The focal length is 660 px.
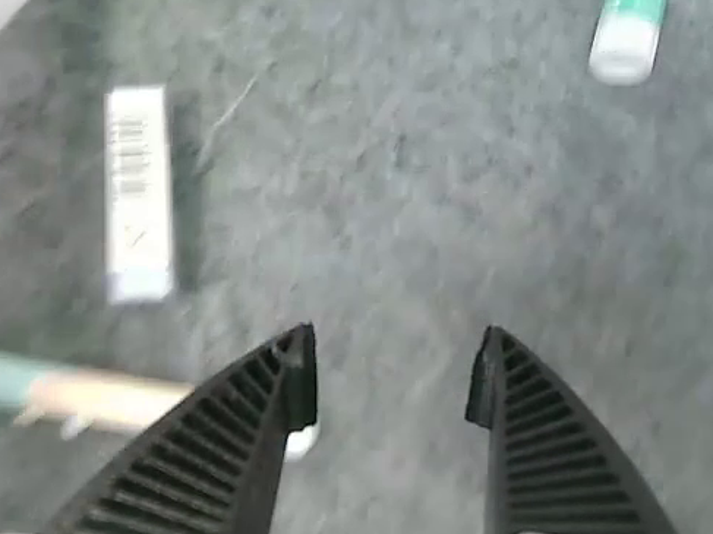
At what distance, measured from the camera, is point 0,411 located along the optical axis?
0.647 feet

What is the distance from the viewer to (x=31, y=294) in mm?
202

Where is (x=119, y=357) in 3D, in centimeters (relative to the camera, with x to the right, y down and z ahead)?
(-7.1, 2.7, 20.1)

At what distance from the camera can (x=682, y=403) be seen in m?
0.21

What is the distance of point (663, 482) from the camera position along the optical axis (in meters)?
0.21

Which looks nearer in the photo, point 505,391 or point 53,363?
point 505,391

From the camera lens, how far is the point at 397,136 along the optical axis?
0.707ft

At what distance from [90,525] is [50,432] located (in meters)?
0.13

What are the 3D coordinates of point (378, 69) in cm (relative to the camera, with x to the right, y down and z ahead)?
(0.7, -6.6, 21.8)

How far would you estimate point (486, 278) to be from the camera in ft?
0.70

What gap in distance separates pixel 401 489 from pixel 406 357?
39 mm

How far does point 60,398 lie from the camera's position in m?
0.19

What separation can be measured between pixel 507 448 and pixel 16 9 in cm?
20.5

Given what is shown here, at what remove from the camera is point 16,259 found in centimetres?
20.3

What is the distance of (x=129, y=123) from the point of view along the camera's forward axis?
207mm

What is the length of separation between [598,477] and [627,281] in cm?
13.9

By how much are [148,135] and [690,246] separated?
18.1 centimetres

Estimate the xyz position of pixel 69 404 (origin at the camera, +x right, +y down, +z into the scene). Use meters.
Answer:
(-0.082, 0.039, 0.193)

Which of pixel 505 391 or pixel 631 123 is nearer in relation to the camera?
pixel 505 391

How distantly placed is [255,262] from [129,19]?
0.09 meters
